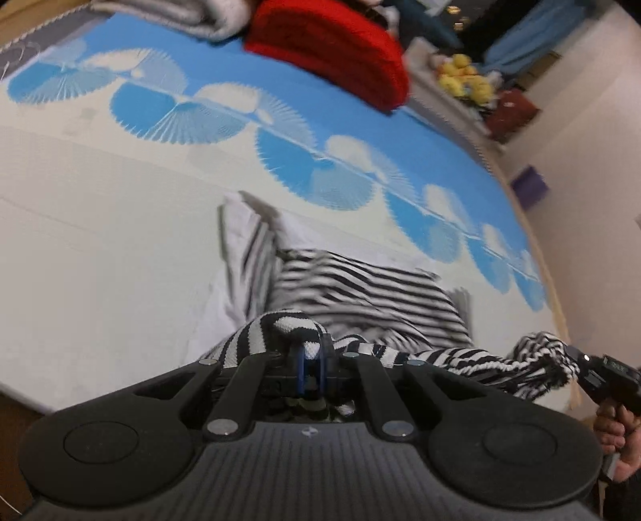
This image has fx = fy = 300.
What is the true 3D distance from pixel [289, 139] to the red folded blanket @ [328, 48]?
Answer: roughly 43.5 cm
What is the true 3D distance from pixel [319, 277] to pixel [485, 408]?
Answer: roughly 31.4 cm
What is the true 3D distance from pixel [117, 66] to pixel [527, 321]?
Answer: roughly 129.4 cm
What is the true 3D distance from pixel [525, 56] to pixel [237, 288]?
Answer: roughly 242.6 cm
